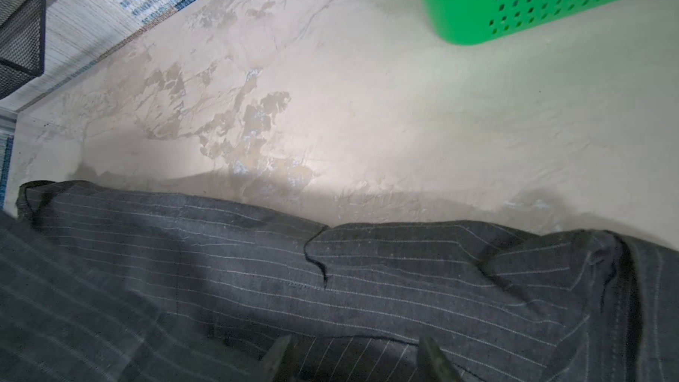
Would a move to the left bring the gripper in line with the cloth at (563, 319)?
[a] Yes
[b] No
b

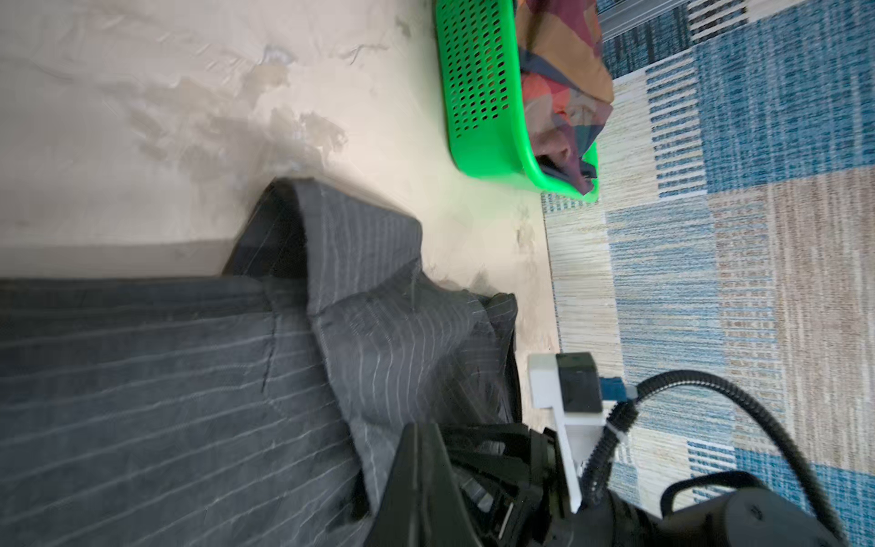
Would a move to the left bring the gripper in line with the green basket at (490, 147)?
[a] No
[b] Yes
a

